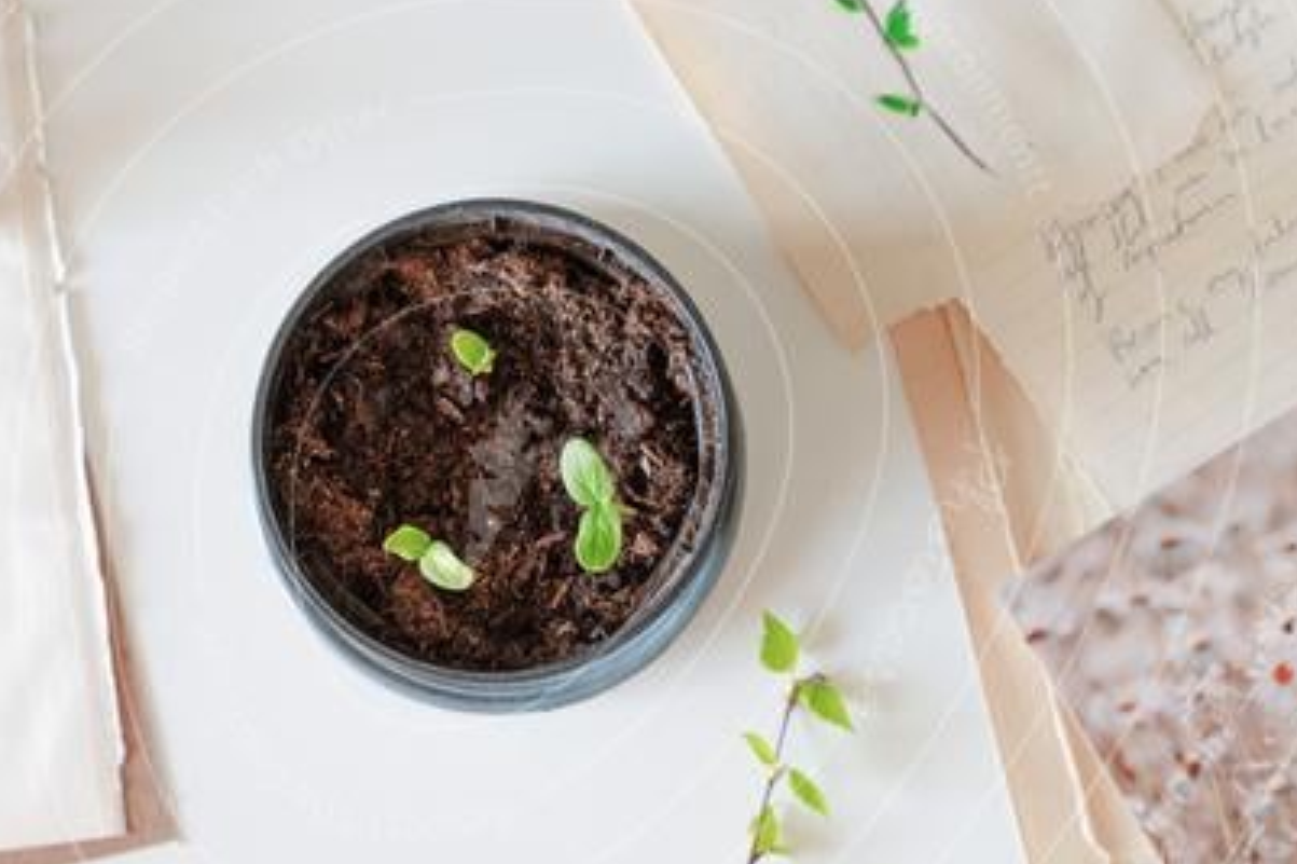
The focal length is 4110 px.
From the lens, the surface at (405, 781) is about 37.2 inches away.
From the lens, the black plant pot at (674, 558) is about 35.7 inches away.
From the lens, the surface at (1056, 412) is about 37.5 inches away.
From the lens, the surface at (535, 629) is about 36.1 inches away.
